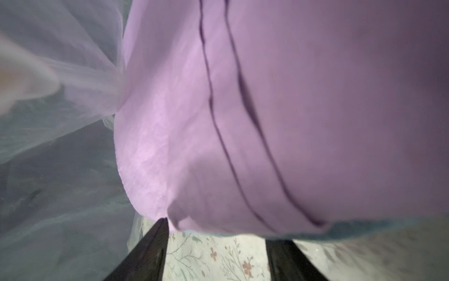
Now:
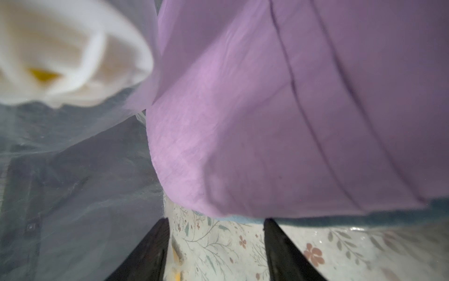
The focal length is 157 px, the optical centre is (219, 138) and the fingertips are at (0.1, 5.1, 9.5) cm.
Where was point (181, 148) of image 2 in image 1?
[141, 159]
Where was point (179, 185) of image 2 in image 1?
[143, 197]
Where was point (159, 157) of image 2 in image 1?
[124, 166]
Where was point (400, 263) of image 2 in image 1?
[348, 275]
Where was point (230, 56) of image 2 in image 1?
[175, 67]
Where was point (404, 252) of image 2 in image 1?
[352, 263]
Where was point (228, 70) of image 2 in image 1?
[173, 80]
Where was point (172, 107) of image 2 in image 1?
[133, 114]
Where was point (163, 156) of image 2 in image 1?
[127, 166]
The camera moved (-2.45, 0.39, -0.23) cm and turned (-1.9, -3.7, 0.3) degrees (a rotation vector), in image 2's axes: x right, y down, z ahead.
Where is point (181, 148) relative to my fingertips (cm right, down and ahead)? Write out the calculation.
Match in image 1: (141, 159)
Lens distortion: small
Corrected for the turn = (141, 159) rotated by (1.9, 3.7, -0.3) degrees = (154, 154)
Shift in x = 154 - 181 = -27 px
Pixels from centre = 154 - 219 = -65 px
Depth = (focal length × move right - pixels from centre × move ahead) / shift = (157 × (-2.45) - (-65) × (-0.23)) / (-27) = (-384.65 - 14.95) / (-27) = -399.6 / (-27) = 14.8 cm
Right of the camera = (x - centre x) × depth / focal length = (181 - 219) × 14.8 / 157 = -3.6 cm
Down from the camera = (y - centre y) × depth / focal length = (148 - 138) × 14.8 / 157 = 0.9 cm
Offset = (right, down, depth) - fingertips = (-3.6, 0.9, 14.8) - (0.1, 5.1, 9.5) = (-3.7, -4.2, 5.3) cm
Would the fingertips close on that exact spot? no
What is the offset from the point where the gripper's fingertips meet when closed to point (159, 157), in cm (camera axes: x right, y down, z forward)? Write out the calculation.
Match in image 1: (124, 166)
Lens distortion: small
Corrected for the turn = (124, 166) rotated by (1.9, 3.7, -0.3) degrees = (138, 160)
Shift in x = 138 - 159 = -21 px
Pixels from centre = 138 - 219 = -81 px
Depth = (focal length × move right - pixels from centre × move ahead) / shift = (157 × (-2.45) - (-81) × (-0.23)) / (-21) = (-384.65 - 18.63) / (-21) = -403.28 / (-21) = 19.2 cm
Right of the camera ≈ -7.3 cm
Down from the camera ≈ 2.1 cm
Offset = (right, down, depth) - fingertips = (-7.3, 2.1, 19.2) - (0.1, 5.1, 9.5) = (-7.4, -3.0, 9.7) cm
Would the fingertips close on that exact spot? no
